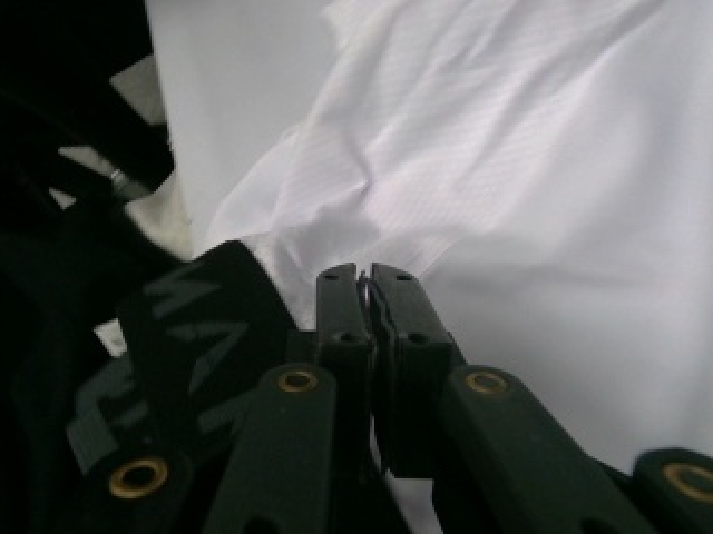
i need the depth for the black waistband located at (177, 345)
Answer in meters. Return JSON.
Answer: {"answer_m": 0.135}
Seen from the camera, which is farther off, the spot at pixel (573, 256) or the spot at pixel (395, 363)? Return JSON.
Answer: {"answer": "spot at pixel (573, 256)"}
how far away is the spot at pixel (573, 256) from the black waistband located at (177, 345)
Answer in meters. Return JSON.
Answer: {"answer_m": 0.108}
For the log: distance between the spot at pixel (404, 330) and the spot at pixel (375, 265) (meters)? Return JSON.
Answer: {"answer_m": 0.037}
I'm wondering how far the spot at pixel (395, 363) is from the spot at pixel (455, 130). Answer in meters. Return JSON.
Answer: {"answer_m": 0.092}
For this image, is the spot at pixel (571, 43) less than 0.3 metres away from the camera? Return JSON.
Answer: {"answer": true}
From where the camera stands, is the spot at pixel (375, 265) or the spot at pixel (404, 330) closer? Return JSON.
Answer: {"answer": "spot at pixel (404, 330)"}
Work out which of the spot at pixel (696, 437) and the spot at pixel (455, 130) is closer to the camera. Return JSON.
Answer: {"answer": "spot at pixel (696, 437)"}
